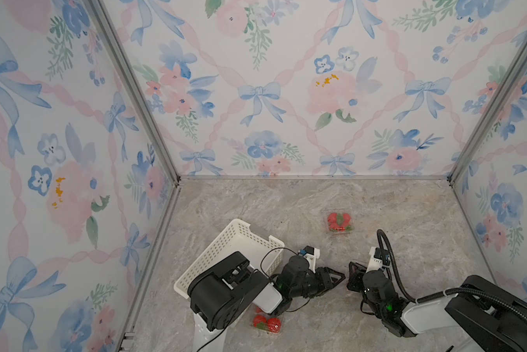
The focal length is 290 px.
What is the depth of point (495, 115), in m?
1.00
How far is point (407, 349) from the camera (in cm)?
81.9
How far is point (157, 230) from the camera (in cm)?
112.5
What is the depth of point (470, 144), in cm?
111.9
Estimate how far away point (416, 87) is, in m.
0.97
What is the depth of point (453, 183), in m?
1.25
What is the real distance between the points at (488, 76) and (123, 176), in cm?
121.1
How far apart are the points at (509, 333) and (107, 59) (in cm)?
114.5
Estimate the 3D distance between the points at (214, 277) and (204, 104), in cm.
70.0
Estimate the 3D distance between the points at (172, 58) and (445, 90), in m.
0.88
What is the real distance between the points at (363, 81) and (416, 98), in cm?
20.4
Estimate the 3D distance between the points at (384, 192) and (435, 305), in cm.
68.2
